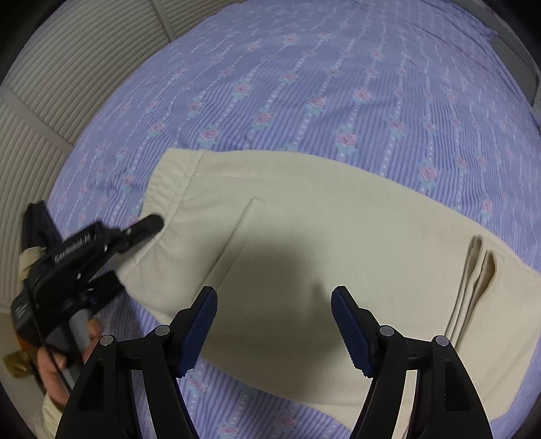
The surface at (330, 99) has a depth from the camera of 8.4 inches.
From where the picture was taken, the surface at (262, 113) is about 8.7 inches away.
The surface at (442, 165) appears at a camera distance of 7.1 inches.
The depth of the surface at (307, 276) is 6.5 inches.
